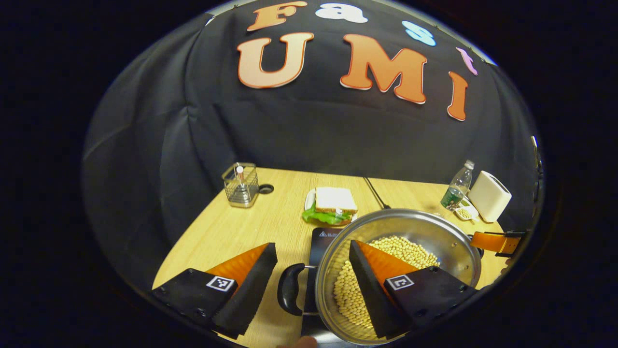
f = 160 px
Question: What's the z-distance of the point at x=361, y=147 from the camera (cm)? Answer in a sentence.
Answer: I'd estimate 56.8 centimetres.

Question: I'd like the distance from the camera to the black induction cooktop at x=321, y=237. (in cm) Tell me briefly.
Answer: Roughly 26.8 centimetres.

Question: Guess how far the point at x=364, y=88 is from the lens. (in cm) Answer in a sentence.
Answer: It's about 43.4 centimetres away.

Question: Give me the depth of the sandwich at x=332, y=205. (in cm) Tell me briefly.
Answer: Estimated at 36.0 centimetres.

